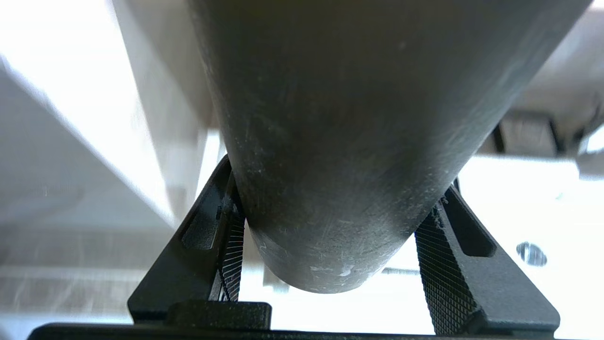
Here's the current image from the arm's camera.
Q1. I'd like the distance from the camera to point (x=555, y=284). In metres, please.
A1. 0.497m

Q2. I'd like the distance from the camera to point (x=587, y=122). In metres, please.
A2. 0.492m

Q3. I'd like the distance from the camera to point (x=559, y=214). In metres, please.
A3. 0.501m

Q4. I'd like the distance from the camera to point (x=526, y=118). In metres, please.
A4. 0.502m

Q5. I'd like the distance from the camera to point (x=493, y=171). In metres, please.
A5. 0.474m

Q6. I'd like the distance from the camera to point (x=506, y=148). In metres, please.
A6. 0.470m

